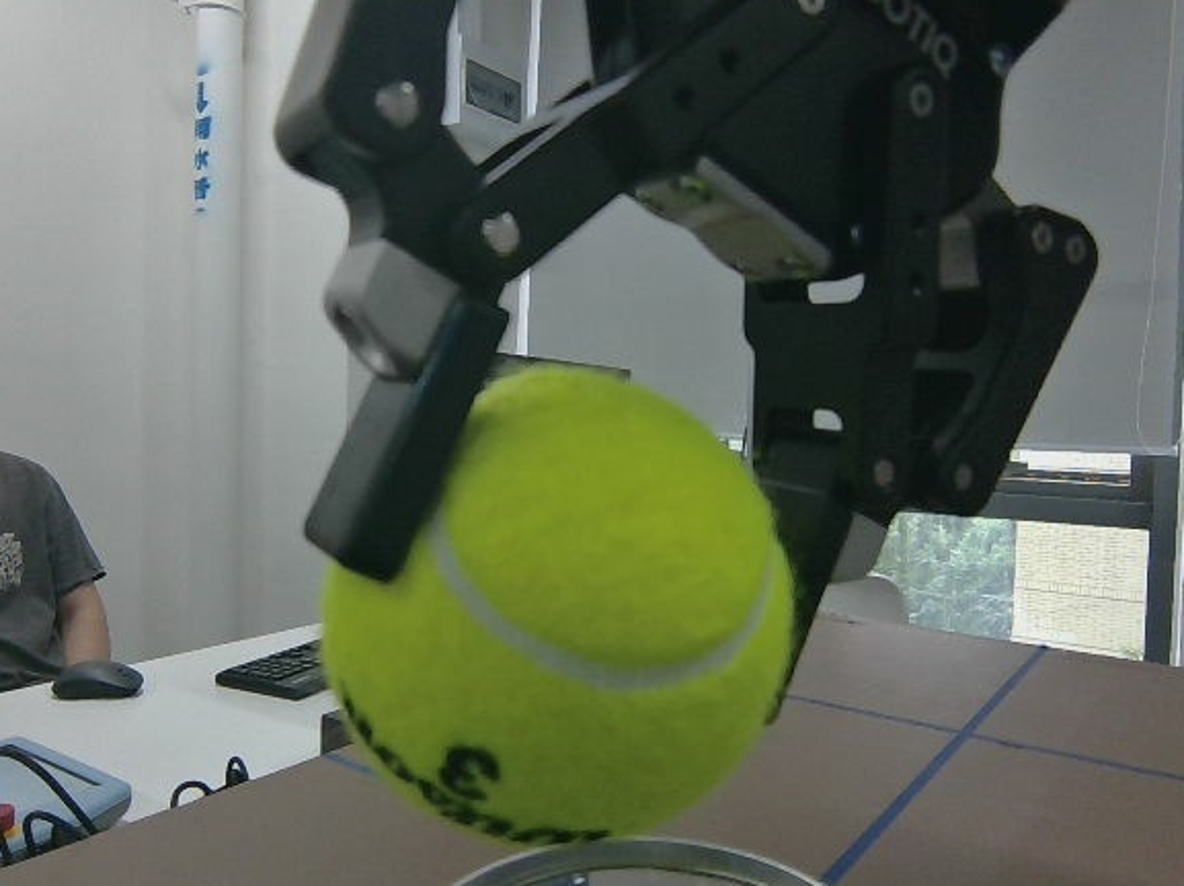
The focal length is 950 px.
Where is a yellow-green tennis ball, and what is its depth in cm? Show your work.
Pixel: (565, 669)
Edges: (418, 802), (723, 447)
Size in pixels = sqrt((723 - 418)^2 + (802 - 447)^2) = 468 px
Actual size ≈ 6.5 cm
Distance from the camera = focal length * actual size / size in pixels = 950 * 6.5 / 468 = 13.2 cm
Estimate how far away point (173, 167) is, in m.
2.604
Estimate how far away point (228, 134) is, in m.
2.495
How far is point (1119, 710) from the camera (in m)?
0.924
